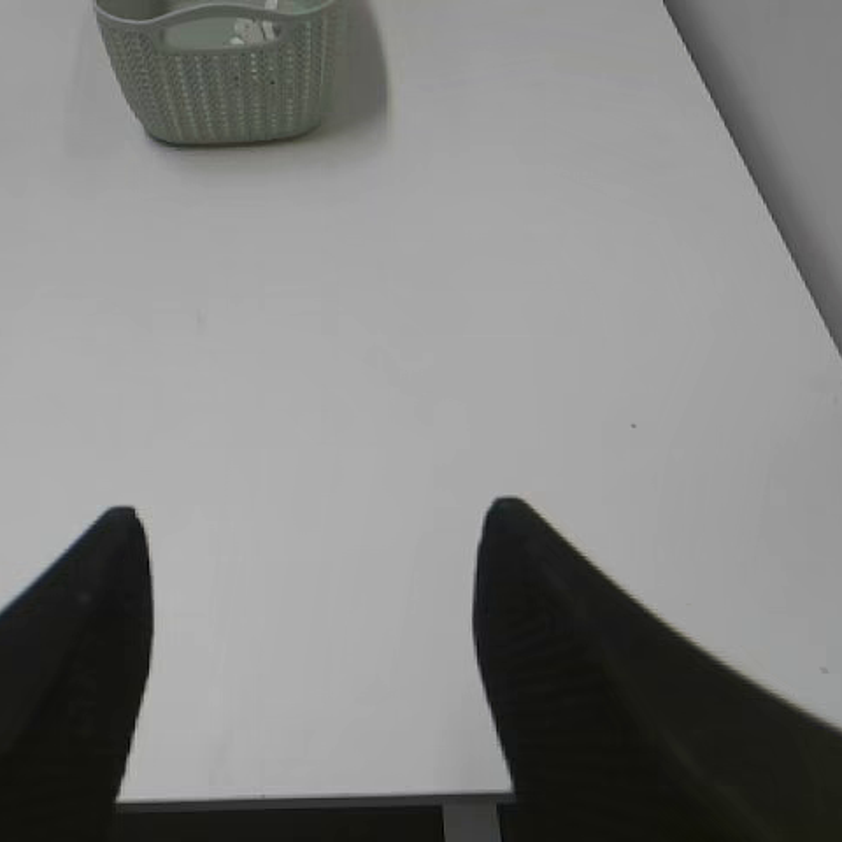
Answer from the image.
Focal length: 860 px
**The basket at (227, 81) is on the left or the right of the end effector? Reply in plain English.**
Relative to my fingers, the basket at (227, 81) is on my left.

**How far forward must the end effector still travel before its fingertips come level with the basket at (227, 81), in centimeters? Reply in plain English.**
Along the tool axis, the basket at (227, 81) sits beyond the tool tip by 42.4 centimeters.

